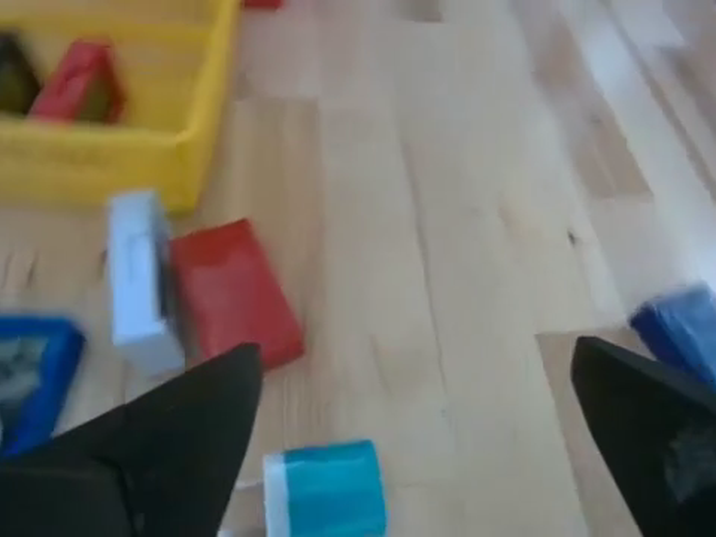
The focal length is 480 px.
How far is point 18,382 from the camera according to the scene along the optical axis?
0.166 meters

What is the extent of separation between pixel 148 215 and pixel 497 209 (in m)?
0.158

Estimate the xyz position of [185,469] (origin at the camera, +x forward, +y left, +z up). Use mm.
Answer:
(73, 26, -30)

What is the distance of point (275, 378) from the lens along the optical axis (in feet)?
0.612

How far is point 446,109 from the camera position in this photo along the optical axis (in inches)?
10.86

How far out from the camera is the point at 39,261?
0.206 meters

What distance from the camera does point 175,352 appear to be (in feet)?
0.560

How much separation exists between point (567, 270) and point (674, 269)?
0.185ft

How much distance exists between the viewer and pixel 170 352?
0.170 meters

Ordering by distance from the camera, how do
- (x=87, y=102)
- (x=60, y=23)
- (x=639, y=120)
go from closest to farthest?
(x=87, y=102) → (x=60, y=23) → (x=639, y=120)

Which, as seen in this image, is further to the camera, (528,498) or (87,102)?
(87,102)

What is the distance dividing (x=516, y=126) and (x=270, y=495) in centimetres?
23.1

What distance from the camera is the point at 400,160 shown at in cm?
25.2

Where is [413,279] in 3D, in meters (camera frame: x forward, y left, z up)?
(0.214, -0.025, -0.005)

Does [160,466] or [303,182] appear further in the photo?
[303,182]

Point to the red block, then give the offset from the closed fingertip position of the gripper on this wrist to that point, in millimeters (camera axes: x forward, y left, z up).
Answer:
(234, 293), offset (77, 62, 11)

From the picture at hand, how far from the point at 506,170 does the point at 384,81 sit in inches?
3.61

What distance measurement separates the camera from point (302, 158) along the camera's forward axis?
248 mm
